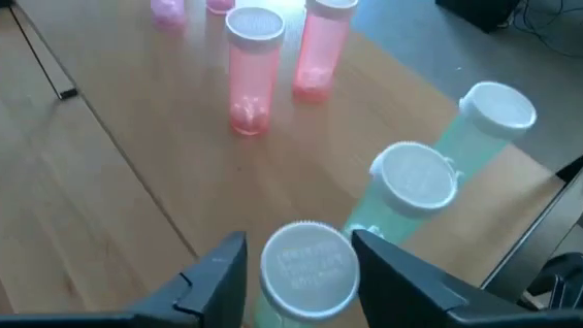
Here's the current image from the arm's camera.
### How much further along its pointing direction must the tool tip go to reach the level of the white ribbed cap located at (253, 24), in centimeters? No need to be exact. Digits only.
6

### Looking down from my wrist, is the white ribbed cap located at (253, 24) off to my left? Reply YES or NO.
YES.

### From the end effector's own viewpoint, up or down to point at the white ribbed cap located at (253, 24)?
up

